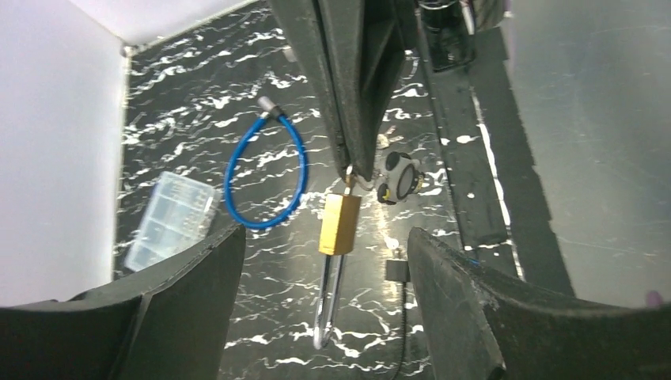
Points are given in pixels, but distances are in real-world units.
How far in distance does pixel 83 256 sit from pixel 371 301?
0.604 m

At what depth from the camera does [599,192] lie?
1.473 ft

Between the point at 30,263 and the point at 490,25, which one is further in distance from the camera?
the point at 30,263

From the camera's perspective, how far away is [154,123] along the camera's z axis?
0.795 metres

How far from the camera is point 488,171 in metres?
0.507

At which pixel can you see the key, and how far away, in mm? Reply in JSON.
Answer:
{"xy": [350, 180], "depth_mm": 158}

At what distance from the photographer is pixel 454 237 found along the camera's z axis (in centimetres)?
50.0

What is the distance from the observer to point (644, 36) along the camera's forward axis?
0.477 meters

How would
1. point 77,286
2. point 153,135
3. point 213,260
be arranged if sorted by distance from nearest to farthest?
1. point 213,260
2. point 77,286
3. point 153,135

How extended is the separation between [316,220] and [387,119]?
21.1cm

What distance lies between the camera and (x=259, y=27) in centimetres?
75.0

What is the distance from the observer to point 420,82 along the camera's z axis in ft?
1.902

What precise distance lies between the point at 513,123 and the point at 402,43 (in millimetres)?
409

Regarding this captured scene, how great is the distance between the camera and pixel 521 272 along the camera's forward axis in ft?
1.502

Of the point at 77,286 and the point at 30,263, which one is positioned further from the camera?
the point at 77,286

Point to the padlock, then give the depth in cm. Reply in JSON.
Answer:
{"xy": [340, 225], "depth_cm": 14.4}

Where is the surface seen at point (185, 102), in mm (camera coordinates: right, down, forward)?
(-327, -206, 774)

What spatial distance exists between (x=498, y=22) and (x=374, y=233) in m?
0.402

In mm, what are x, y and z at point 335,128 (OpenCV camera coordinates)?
(3, -28, 151)
